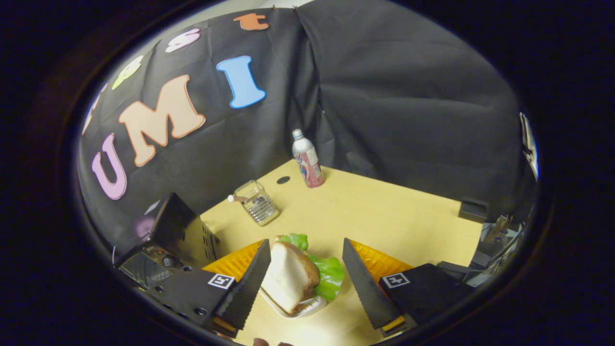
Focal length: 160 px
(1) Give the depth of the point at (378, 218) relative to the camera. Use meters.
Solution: 0.296 m.
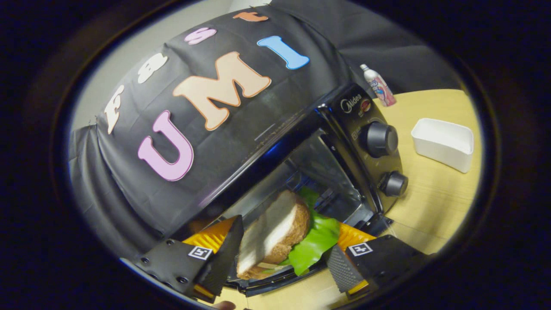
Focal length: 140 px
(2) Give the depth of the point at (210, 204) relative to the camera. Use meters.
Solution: 0.078 m.
